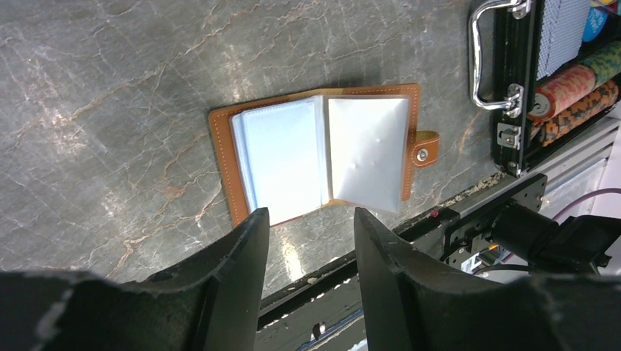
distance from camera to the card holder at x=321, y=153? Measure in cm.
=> 26.0 centimetres
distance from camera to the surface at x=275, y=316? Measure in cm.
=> 31.5 centimetres
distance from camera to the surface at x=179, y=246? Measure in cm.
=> 23.6 centimetres
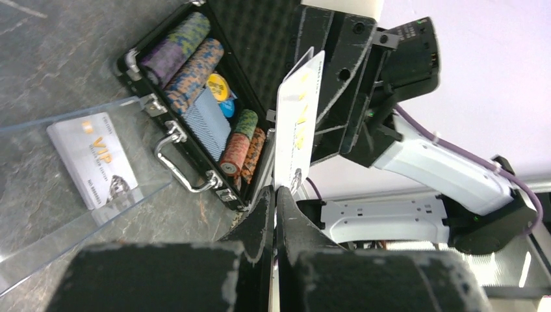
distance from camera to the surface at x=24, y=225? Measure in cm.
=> 22.7 centimetres
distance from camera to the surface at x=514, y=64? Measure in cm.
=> 56.8 centimetres
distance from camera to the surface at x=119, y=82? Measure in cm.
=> 33.1 centimetres
